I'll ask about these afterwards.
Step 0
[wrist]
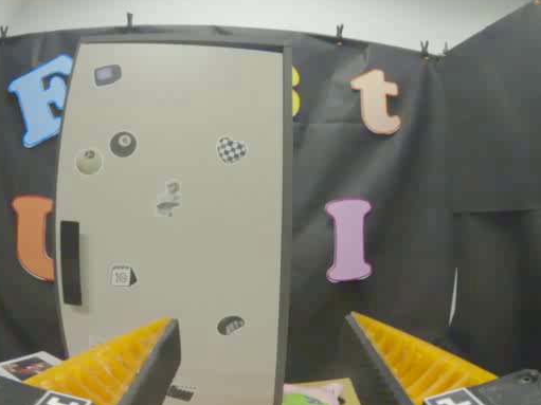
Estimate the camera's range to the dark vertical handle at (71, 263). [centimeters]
49.1
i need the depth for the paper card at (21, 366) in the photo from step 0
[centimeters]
64.5
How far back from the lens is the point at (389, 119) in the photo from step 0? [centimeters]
118.2
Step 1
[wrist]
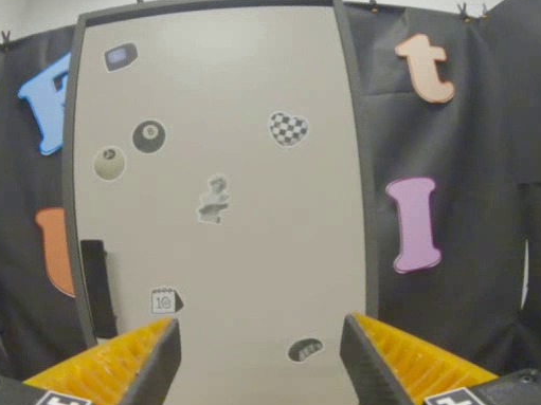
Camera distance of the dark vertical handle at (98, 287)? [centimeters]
39.6
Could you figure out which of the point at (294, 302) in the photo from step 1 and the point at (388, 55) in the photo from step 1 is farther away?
point at (388, 55) in the photo from step 1
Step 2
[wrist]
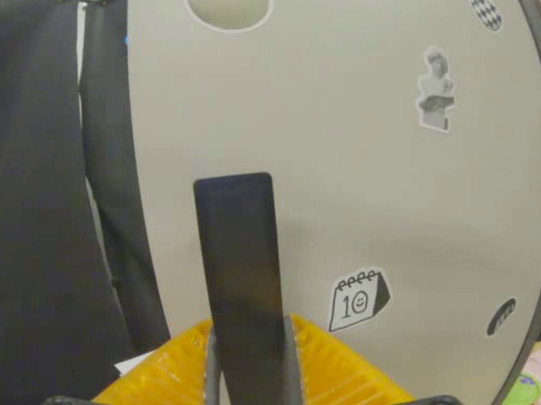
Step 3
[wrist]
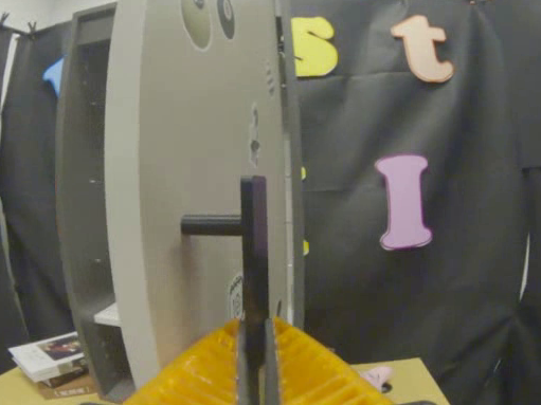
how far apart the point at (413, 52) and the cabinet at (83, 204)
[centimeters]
104.9
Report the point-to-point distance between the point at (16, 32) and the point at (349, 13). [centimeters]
136.5
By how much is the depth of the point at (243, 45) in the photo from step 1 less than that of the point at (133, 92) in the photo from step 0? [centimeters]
11.2
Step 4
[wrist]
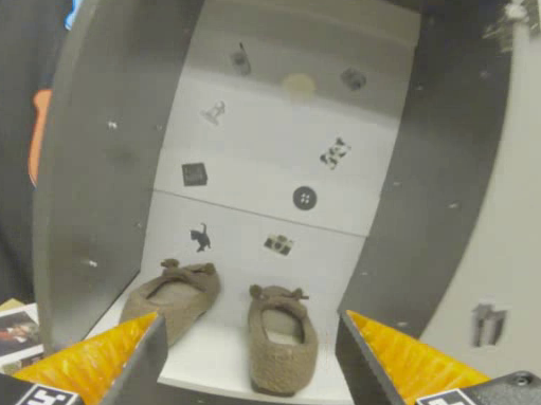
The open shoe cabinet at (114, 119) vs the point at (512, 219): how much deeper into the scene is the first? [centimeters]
8.6
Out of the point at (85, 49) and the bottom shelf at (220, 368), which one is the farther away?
bottom shelf at (220, 368)
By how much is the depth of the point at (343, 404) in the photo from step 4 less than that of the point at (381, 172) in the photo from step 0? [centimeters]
81.5
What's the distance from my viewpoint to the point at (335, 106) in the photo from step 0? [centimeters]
115.5
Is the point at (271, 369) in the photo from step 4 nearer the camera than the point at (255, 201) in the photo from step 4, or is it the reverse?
point at (271, 369) in the photo from step 4
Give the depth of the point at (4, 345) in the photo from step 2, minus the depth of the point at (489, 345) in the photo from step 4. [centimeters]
50.8
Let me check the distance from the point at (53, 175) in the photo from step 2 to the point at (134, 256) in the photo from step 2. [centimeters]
39.1
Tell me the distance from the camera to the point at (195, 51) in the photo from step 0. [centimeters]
54.8
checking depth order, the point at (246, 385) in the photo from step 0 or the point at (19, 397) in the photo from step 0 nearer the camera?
point at (19, 397) in the photo from step 0
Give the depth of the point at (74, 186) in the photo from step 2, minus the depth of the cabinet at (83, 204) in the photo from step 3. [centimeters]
39.9
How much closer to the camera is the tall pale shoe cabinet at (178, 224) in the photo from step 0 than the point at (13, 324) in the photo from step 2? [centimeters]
21.3
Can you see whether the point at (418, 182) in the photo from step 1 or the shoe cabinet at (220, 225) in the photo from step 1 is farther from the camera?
point at (418, 182) in the photo from step 1
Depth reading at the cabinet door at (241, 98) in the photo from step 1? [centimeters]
41.4
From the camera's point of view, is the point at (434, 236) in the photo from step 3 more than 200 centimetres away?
No
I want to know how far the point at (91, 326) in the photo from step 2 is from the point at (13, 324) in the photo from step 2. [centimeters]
27.4
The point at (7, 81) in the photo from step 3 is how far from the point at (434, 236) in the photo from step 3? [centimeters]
169.8
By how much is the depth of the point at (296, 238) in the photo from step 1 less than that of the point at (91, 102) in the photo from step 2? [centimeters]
57.2
